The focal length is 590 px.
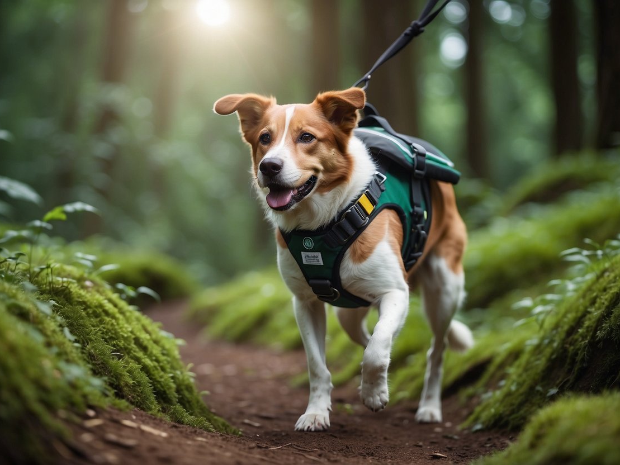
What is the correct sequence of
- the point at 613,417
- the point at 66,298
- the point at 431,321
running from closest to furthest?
the point at 613,417 → the point at 66,298 → the point at 431,321

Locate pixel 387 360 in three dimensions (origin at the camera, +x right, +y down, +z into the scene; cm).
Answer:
(47, 77, 359)

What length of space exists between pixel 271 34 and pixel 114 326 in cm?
1784

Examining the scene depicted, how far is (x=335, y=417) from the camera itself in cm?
456

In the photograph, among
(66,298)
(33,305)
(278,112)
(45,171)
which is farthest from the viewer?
(45,171)

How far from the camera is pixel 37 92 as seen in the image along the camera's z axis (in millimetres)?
21586

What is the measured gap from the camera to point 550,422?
8.08ft

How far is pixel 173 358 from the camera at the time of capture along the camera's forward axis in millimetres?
4061

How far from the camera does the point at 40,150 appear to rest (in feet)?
44.5

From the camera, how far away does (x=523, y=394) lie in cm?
389

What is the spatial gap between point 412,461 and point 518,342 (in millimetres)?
1929

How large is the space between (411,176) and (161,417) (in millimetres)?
2502

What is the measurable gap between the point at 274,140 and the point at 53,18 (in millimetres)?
20879

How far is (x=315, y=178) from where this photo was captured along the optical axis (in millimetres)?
3874

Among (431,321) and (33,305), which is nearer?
(33,305)

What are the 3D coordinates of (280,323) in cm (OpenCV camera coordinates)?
(-43, 133, 871)

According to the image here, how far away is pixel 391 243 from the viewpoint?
13.2 feet

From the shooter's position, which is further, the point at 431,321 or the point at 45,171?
the point at 45,171

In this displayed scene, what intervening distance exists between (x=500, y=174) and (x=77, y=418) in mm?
29647

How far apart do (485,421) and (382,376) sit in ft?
3.35

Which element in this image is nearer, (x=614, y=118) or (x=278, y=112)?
(x=278, y=112)

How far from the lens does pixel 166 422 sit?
116 inches

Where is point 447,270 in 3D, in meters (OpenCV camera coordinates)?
(1.12, 0.31, 4.86)
